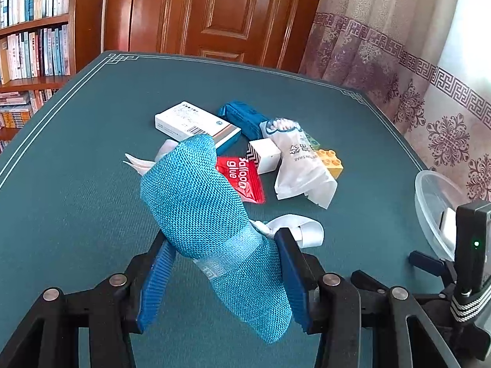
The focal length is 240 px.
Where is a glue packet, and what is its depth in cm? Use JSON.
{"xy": [241, 173], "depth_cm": 25.2}
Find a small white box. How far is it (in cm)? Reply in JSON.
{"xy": [263, 152], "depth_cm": 27.7}
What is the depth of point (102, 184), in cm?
23.5
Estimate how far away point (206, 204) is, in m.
0.100
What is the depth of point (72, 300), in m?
0.065
